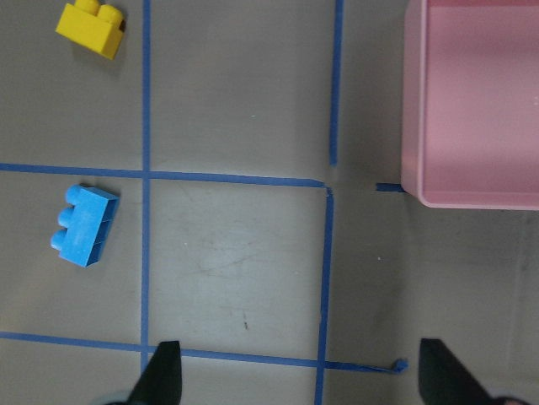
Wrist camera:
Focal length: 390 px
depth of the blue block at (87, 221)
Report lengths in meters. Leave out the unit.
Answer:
0.490
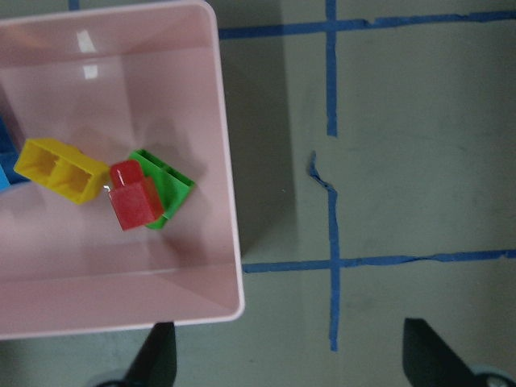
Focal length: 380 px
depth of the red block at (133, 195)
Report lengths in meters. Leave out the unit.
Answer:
0.319
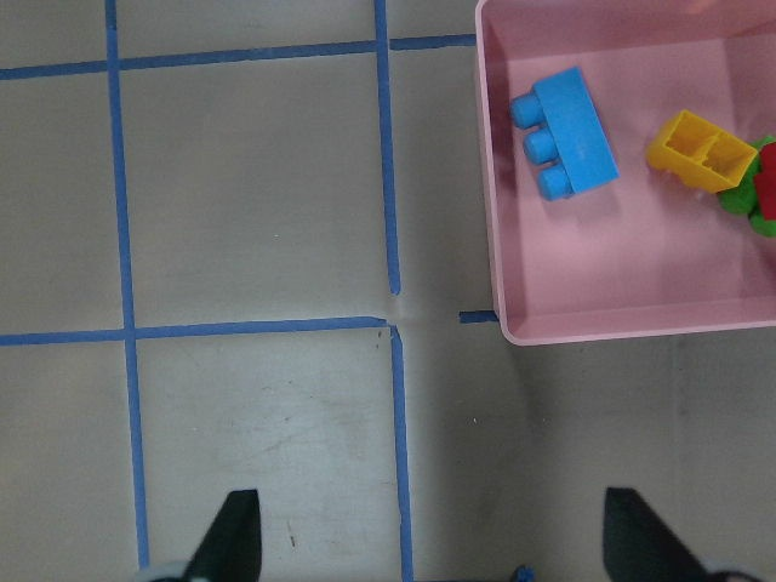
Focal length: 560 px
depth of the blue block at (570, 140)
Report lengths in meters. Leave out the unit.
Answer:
0.447
